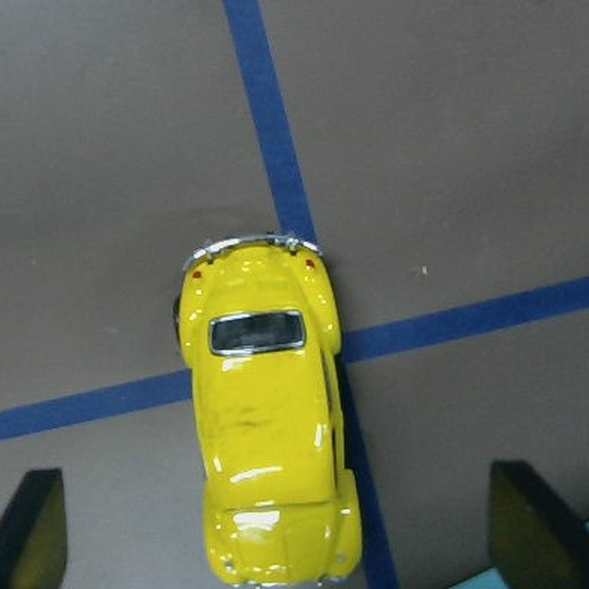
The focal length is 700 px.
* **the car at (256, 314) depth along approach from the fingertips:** 39 millimetres
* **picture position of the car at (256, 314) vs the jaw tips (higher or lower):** higher
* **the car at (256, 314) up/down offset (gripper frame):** 30 millimetres up
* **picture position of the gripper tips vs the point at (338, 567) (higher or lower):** higher
